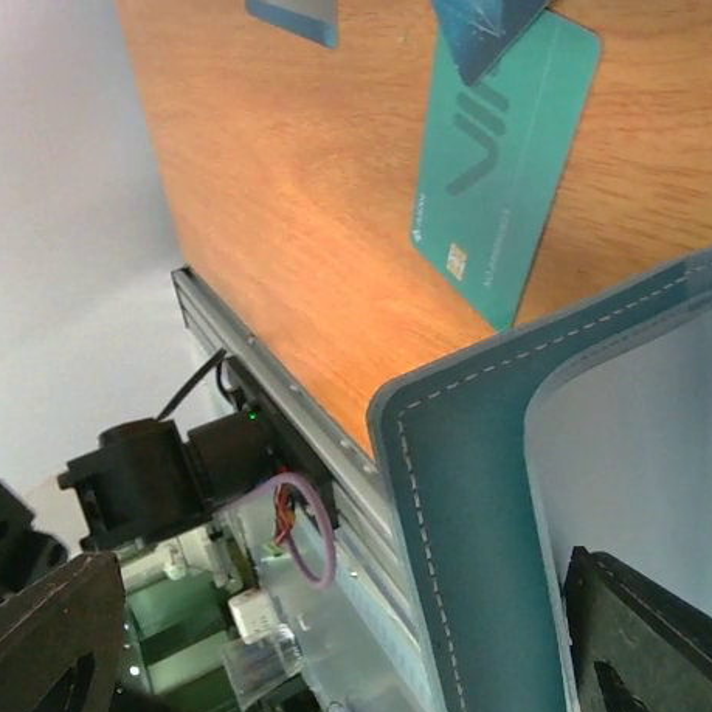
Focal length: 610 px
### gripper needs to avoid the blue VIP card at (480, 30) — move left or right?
left

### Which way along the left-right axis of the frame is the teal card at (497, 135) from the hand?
right

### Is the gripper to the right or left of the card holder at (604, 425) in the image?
left

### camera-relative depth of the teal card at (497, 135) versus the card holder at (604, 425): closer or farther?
farther

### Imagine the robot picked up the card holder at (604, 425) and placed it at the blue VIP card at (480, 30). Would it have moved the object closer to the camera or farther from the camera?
farther

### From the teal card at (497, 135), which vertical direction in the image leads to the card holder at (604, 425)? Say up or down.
down

